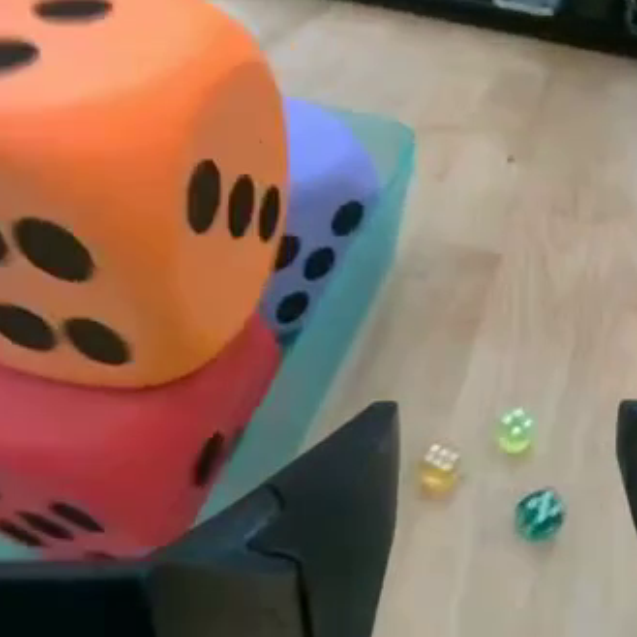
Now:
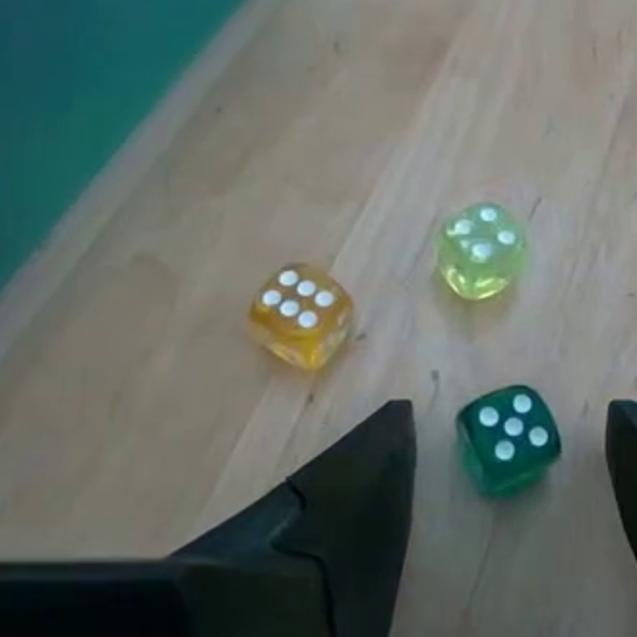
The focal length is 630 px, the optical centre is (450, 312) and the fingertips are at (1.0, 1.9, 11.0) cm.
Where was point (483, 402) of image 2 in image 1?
[529, 497]
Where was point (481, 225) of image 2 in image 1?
[515, 418]
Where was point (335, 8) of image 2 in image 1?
[418, 304]
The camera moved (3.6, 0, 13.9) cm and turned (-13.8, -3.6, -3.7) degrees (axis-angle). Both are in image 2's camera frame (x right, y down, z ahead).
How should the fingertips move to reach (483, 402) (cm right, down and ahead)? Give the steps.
Match in image 1: (529, 497)
Lens distortion: small
Without the rotation = (529, 497) rotated by (13.8, 3.6, 3.7) degrees = (559, 347)
Shift in x = 559 - 483 = 76 px
Pixels from centre = 559 - 450 = 109 px
Depth = (focal length · move right - pixels from centre · move ahead) / shift = (630 · 3.6 - 109 · 13.9) / 76 = (2268 - 1515.1) / 76 = 752.9 / 76 = 9.9 cm
Right of the camera = (x - centre x) · depth / focal length = (483 - 450) · 9.9 / 630 = 0.5 cm
Down from the camera = (y - centre y) · depth / focal length = (402 - 312) · 9.9 / 630 = 1.4 cm
Offset = (right, down, depth) - fingertips = (0.5, 1.4, 9.9) - (1.0, 1.9, 11.0) = (-0.5, -0.5, -1.1) cm
Between the fingers? yes
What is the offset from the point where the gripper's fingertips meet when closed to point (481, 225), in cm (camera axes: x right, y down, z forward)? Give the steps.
Match in image 1: (515, 418)
Lens distortion: small
Without the rotation = (515, 418) rotated by (13.8, 3.6, 3.7) degrees = (552, 271)
Shift in x = 552 - 481 = 71 px
Pixels from centre = 552 - 450 = 102 px
Depth = (focal length · move right - pixels from centre · move ahead) / shift = (630 · 3.6 - 102 · 13.9) / 71 = (2268 - 1417.8) / 71 = 850.2 / 71 = 12.0 cm
Right of the camera = (x - centre x) · depth / focal length = (481 - 450) · 12.0 / 630 = 0.6 cm
Down from the camera = (y - centre y) · depth / focal length = (225 - 312) · 12.0 / 630 = -1.7 cm
Offset = (right, down, depth) - fingertips = (0.6, -1.7, 12.0) - (1.0, 1.9, 11.0) = (-0.4, -3.6, 1.0) cm
Between the fingers? no
